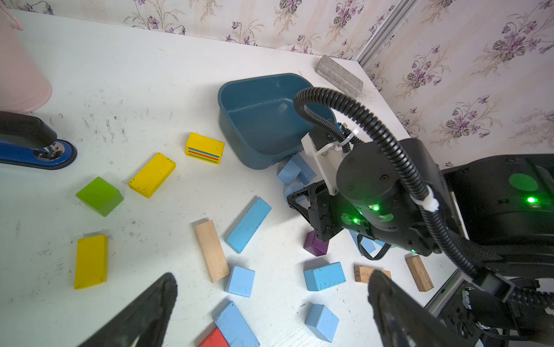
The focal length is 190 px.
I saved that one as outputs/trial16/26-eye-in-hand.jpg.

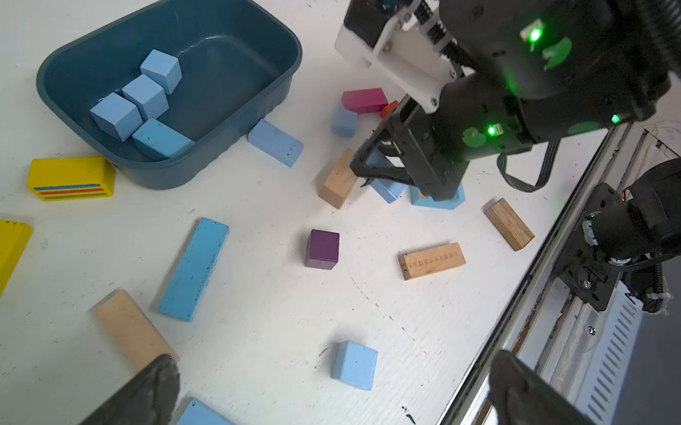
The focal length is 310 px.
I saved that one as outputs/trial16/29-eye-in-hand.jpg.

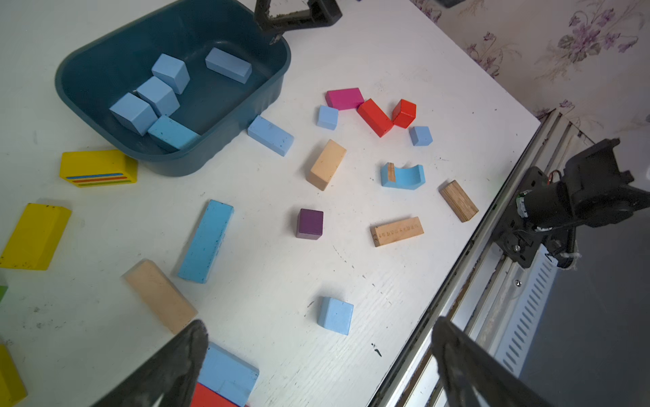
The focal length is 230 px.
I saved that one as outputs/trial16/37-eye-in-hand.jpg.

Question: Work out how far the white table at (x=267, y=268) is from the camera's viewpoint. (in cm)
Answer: 28.0

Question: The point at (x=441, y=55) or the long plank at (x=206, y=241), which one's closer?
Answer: long plank at (x=206, y=241)

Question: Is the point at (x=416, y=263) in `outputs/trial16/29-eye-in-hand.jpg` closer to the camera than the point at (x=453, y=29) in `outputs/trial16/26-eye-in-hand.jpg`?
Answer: Yes.

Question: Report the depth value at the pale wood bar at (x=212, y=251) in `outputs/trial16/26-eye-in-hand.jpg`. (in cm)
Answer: 27.0

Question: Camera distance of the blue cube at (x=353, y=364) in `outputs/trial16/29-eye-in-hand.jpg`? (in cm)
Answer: 28.3

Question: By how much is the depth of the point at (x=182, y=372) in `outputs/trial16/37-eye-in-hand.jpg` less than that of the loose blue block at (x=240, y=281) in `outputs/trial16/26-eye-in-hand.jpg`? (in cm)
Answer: 17.5

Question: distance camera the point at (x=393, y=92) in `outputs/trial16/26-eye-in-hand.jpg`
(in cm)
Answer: 77.7

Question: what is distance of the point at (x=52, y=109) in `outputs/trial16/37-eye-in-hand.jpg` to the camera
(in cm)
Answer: 28.1

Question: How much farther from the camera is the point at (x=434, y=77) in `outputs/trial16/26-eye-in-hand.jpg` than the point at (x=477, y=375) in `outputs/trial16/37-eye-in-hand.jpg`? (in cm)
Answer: 59.6

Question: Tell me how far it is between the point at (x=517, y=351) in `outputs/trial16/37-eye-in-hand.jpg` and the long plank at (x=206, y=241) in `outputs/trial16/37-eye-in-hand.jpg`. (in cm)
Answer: 43.7

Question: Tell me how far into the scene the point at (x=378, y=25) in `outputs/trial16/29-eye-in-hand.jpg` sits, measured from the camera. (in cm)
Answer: 20.2

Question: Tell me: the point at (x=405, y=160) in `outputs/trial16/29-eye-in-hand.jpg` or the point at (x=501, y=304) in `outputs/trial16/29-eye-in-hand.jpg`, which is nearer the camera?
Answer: point at (x=405, y=160) in `outputs/trial16/29-eye-in-hand.jpg`

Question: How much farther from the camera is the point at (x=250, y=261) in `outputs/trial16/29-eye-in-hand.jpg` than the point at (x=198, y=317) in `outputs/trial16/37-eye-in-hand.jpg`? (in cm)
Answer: 7.5

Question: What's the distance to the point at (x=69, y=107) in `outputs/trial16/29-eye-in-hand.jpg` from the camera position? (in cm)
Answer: 30.5

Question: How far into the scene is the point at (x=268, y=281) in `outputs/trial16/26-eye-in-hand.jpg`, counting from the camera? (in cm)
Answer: 29.4

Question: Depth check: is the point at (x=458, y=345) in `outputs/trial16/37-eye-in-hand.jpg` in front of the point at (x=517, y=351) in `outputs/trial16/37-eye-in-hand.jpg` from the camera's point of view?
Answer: Yes.

